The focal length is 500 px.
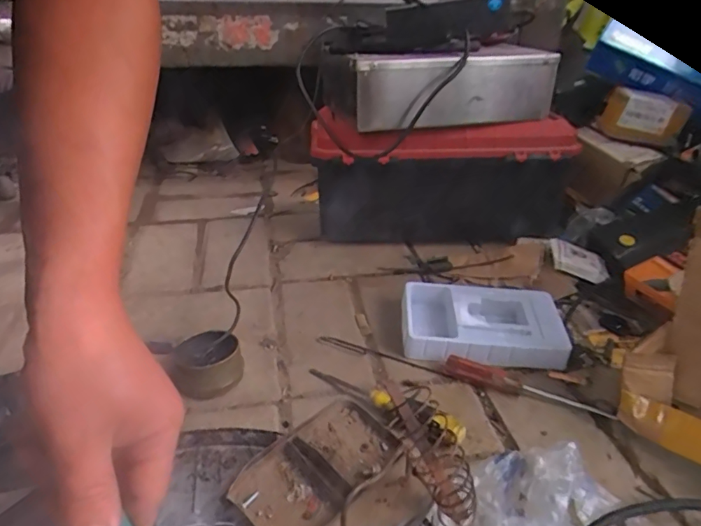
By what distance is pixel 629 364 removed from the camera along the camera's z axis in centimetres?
45.7

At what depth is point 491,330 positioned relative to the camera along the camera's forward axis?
55.7cm

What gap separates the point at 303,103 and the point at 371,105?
0.473 m

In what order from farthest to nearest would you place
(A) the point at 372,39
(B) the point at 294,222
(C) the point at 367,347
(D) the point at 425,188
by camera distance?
(D) the point at 425,188, (B) the point at 294,222, (A) the point at 372,39, (C) the point at 367,347

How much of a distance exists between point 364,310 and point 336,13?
49.9 centimetres

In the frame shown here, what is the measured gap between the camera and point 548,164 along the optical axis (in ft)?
2.193

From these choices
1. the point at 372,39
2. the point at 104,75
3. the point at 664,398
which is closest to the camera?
the point at 104,75

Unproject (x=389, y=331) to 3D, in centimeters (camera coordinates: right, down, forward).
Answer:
(4.5, 8.0, 58.8)

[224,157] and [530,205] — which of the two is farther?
[224,157]

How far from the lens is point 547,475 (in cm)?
36.4

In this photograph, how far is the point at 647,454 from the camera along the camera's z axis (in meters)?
0.447

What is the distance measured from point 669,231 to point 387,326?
1.668 feet

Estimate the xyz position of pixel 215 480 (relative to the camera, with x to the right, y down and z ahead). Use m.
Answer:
(-0.093, 0.149, 0.345)

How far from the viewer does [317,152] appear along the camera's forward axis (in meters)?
0.674

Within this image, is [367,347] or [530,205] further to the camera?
[530,205]

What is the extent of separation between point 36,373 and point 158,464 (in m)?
0.075

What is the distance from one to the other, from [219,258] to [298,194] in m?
0.246

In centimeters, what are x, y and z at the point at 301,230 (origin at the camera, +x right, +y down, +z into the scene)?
(-7.6, -5.0, 77.6)

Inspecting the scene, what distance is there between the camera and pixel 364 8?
808 mm

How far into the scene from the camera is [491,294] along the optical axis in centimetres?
61.0

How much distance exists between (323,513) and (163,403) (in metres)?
0.126

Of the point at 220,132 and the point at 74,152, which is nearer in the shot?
the point at 74,152

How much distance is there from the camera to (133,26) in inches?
11.70
